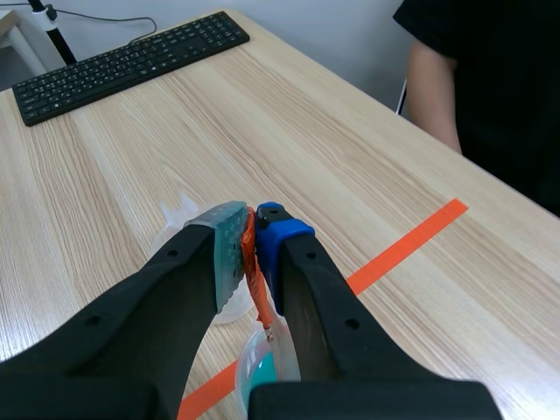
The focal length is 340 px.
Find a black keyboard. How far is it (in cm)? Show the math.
Position in the image: (131, 59)
Edge pixels: (18, 107), (235, 22)
Apparent size = sqrt((235 - 18)^2 + (107 - 22)^2) = 233 px
True size ≈ 42.2 cm
Depth = focal length * true size / apparent size = 340 * 42.2 / 233 = 61.6 cm
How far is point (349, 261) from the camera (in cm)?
37.4
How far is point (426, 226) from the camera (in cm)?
39.3
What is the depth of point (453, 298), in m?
0.341
